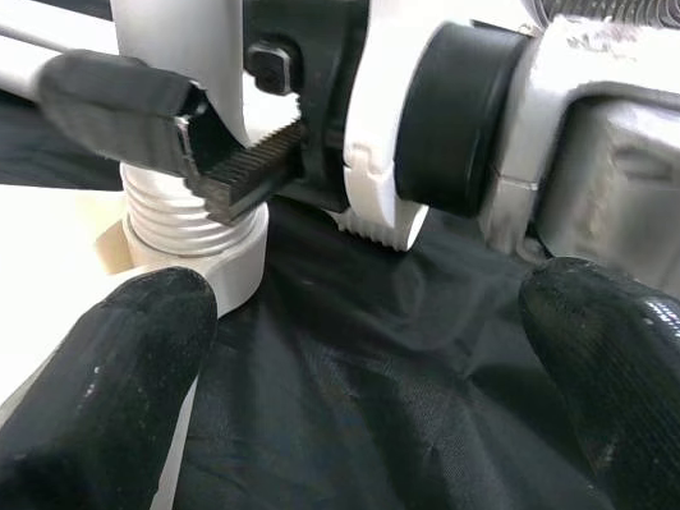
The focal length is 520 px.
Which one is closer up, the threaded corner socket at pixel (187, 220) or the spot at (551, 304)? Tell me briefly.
The spot at (551, 304), it seems.

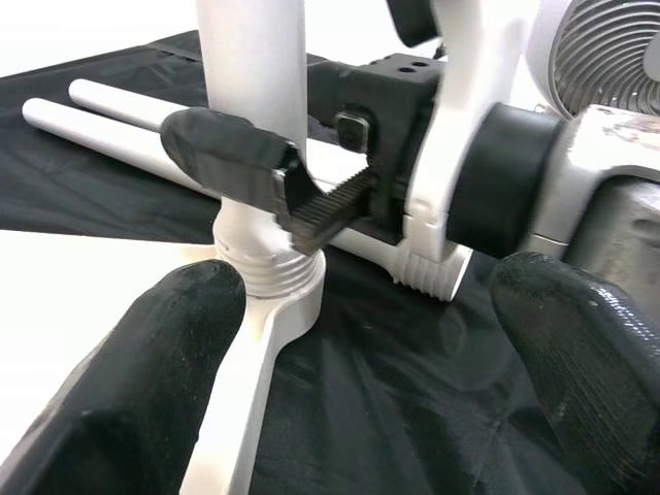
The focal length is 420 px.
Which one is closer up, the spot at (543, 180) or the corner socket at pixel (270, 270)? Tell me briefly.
The spot at (543, 180), it seems.

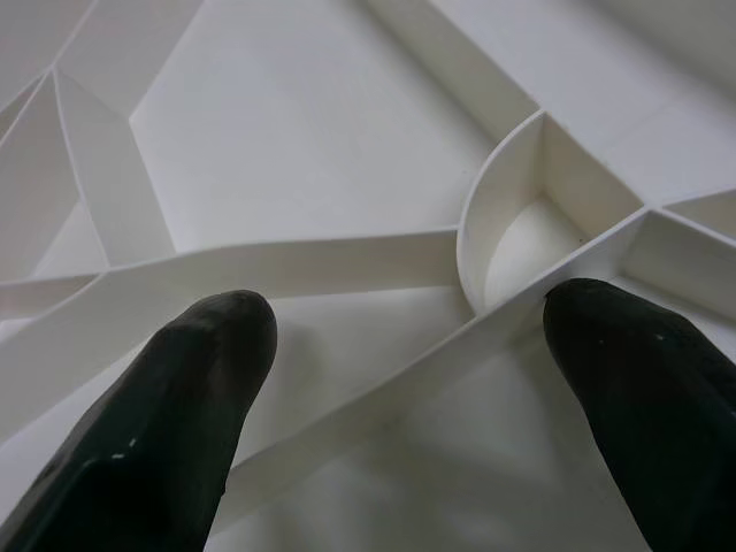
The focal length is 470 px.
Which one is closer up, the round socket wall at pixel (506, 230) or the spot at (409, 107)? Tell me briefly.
The round socket wall at pixel (506, 230), it seems.

